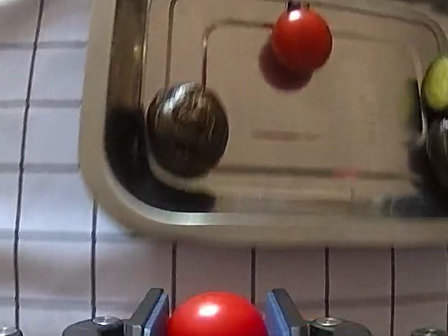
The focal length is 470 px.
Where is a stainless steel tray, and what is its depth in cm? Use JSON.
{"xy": [315, 166], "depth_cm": 25.4}
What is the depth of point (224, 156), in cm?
24.7
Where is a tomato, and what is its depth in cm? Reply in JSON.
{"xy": [301, 40], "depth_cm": 23.6}
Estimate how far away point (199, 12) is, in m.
0.257
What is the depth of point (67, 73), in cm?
24.1
